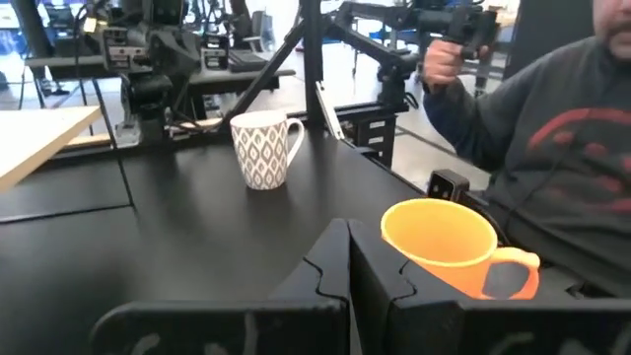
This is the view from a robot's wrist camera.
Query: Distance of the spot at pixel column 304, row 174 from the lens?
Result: I'd say 544 mm.
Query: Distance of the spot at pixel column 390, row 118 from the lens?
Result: I'd say 872 mm.
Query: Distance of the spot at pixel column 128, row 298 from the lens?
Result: I'd say 315 mm.
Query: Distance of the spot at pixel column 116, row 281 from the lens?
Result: I'd say 336 mm.
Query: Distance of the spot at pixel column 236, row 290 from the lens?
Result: I'd say 321 mm.
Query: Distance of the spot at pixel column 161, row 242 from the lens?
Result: I'd say 393 mm.
